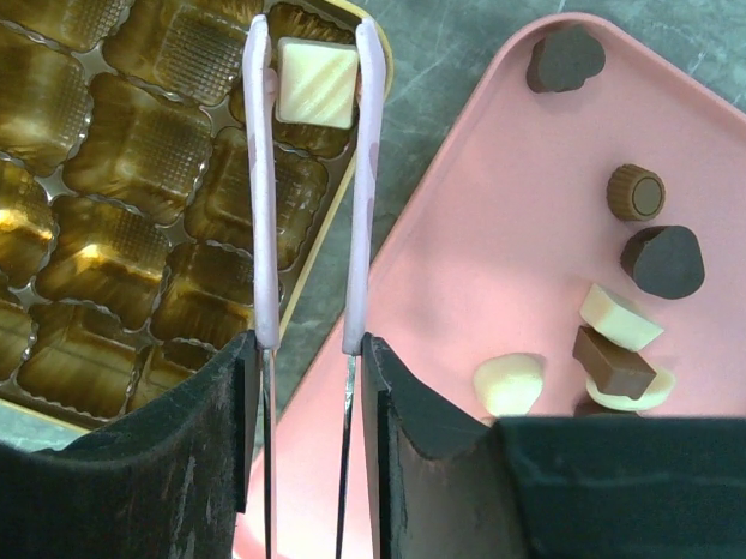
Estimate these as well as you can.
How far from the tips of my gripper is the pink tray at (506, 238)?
5.1 inches.
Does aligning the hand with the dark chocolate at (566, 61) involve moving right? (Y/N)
Y.
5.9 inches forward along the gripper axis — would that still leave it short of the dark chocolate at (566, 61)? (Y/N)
N.
